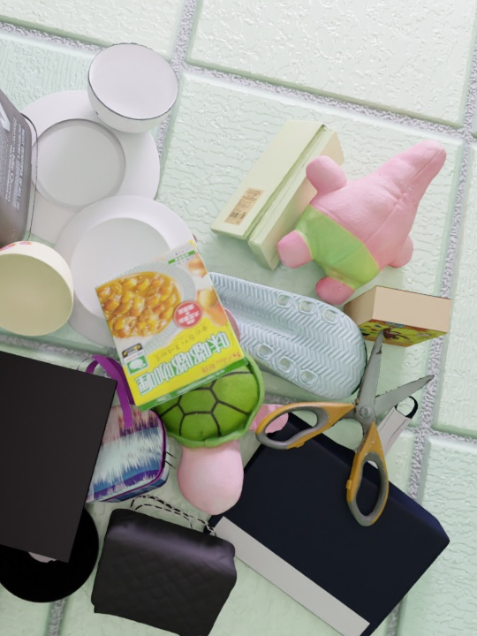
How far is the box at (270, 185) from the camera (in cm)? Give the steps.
Edge pixels: (333, 129), (251, 252)
Physical span ≈ 18.8 cm
Span in the image = √((333 − 251)² + (252 − 129)²) = 148 px
Focal length ≈ 810 px
Depth = focal length × physical span ÷ span in the image = 810 × 18.8 ÷ 148 = 102.9 cm
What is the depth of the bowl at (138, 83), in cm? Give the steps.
Edge pixels: (87, 87), (178, 87)
Physical span ≈ 11.5 cm
Span in the image = 178 − 87 = 91 px
Depth = focal length × physical span ÷ span in the image = 810 × 11.5 ÷ 91 = 102.4 cm
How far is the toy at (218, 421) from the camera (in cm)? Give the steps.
Edge pixels: (181, 453), (279, 406)
Physical span ≈ 12.7 cm
Span in the image = √((279 − 181)² + (453 − 406)²) = 109 px
Depth = focal length × physical span ÷ span in the image = 810 × 12.7 ÷ 109 = 94.4 cm
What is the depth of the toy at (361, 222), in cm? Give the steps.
Edge pixels: (281, 261), (443, 147)
Physical span ≈ 24.4 cm
Span in the image = √((443 − 281)² + (261 − 147)²) = 198 px
Depth = focal length × physical span ÷ span in the image = 810 × 24.4 ÷ 198 = 99.8 cm
